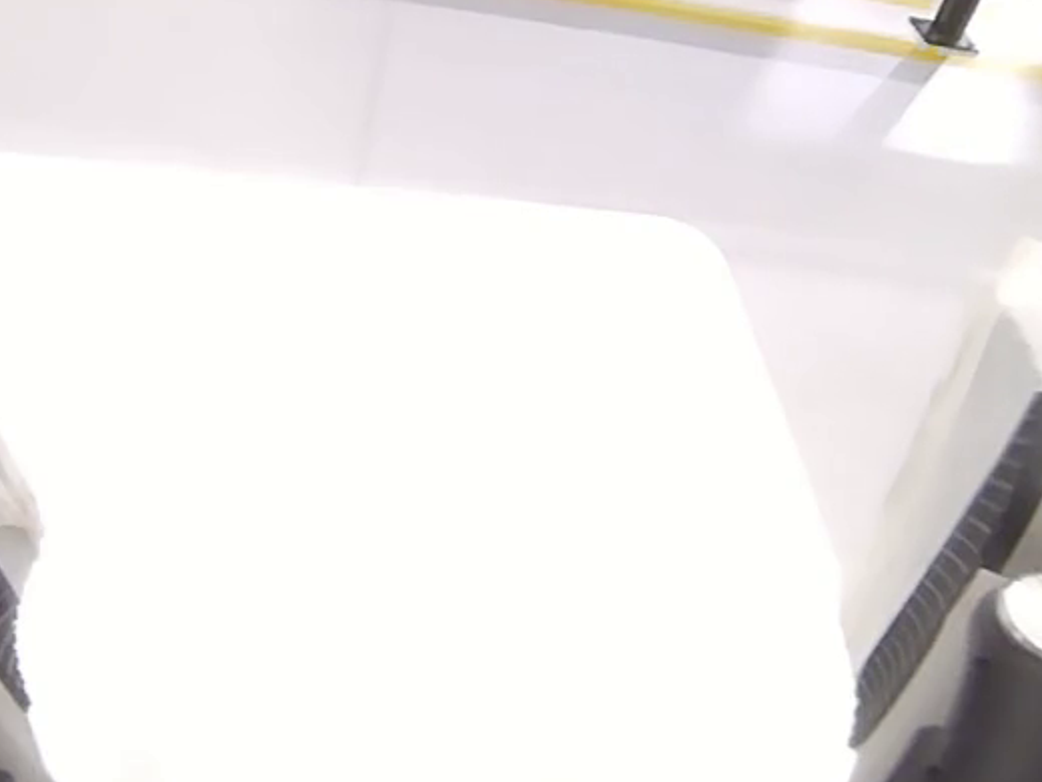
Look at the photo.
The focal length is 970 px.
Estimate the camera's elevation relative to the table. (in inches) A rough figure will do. Approx. 11 inches
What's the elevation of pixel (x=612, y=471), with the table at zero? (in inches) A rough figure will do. Approx. 0 inches
